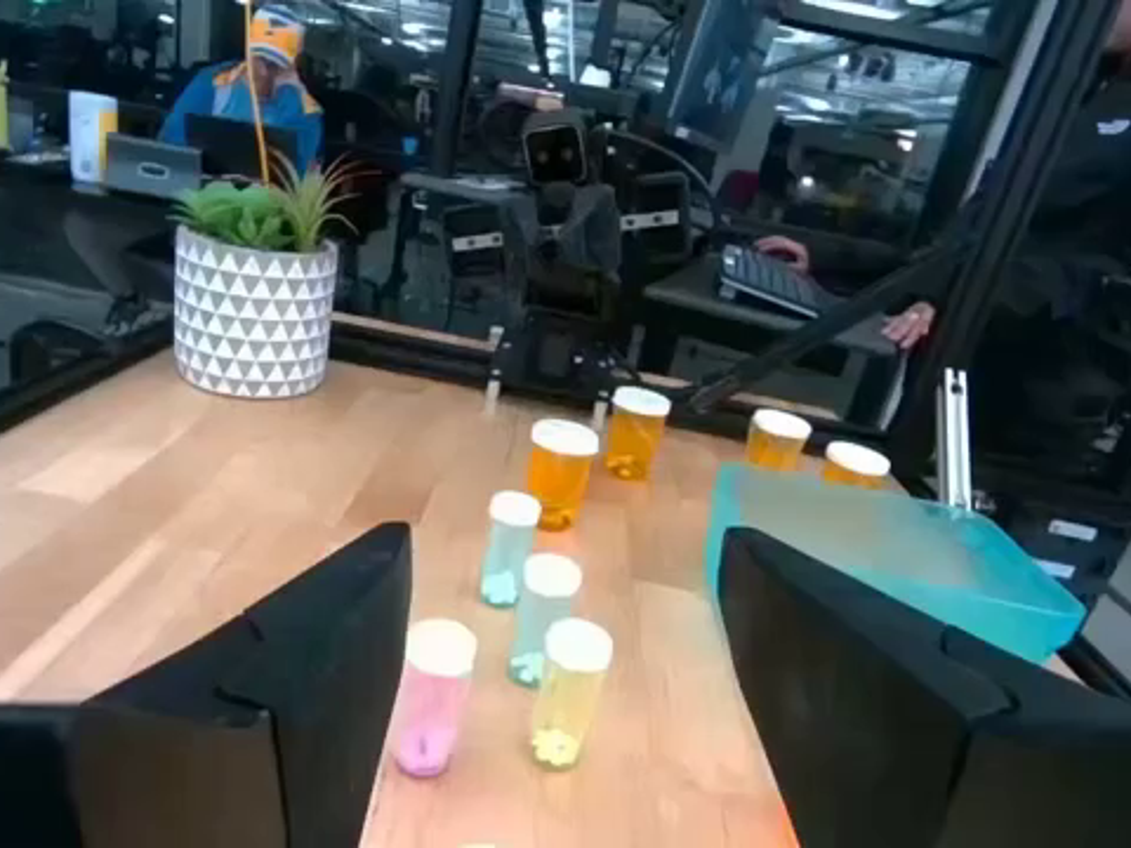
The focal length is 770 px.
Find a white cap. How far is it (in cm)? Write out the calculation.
Pixel: (580, 646)
Edges: (545, 645), (611, 645)
Span in the image = 611 - 545 = 66 px
True span ≈ 2.7 cm
Depth = focal length · true span / span in the image = 770 · 2.7 / 66 = 31.5 cm
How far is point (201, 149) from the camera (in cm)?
191.3
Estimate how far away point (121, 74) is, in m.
2.834
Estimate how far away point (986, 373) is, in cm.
110.2
